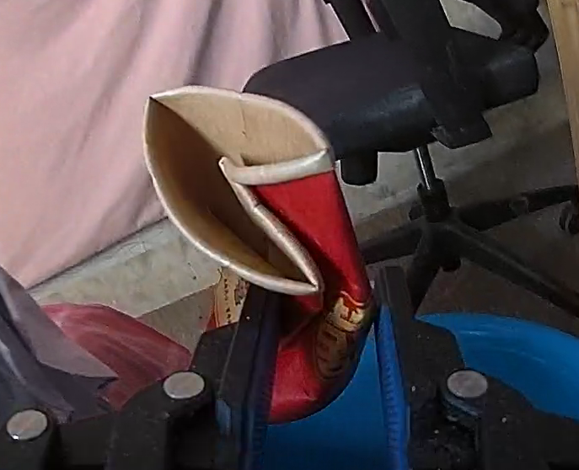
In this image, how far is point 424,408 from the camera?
0.249ft

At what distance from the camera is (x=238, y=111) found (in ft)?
0.326

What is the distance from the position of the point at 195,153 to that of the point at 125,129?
1063mm

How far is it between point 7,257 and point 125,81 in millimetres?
533

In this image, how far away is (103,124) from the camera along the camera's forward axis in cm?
108.1

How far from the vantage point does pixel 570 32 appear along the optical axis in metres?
0.489

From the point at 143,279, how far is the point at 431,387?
50.63 inches

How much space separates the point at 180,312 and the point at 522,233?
83.2 centimetres

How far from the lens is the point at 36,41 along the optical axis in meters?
0.984

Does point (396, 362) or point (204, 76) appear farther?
point (204, 76)

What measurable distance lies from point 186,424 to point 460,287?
37.49 inches

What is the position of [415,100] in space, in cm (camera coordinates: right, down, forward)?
(13.9, -14.7, 54.6)

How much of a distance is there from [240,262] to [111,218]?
114.4 cm

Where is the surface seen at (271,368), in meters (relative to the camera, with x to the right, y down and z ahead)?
(-0.003, 0.024, 0.093)

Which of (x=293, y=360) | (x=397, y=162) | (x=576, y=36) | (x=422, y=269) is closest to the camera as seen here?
(x=293, y=360)

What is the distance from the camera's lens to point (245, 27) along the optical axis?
1.035 meters

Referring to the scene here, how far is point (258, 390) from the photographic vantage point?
0.084m

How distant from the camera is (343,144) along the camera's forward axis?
0.579m

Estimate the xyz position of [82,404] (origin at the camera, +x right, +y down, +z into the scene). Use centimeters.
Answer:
(-6.4, 5.5, 14.7)

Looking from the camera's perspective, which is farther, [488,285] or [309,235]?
[488,285]

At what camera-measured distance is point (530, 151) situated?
1.297m

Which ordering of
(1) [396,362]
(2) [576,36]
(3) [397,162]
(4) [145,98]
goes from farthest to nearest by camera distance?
(3) [397,162] → (4) [145,98] → (2) [576,36] → (1) [396,362]

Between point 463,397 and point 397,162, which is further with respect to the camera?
point 397,162
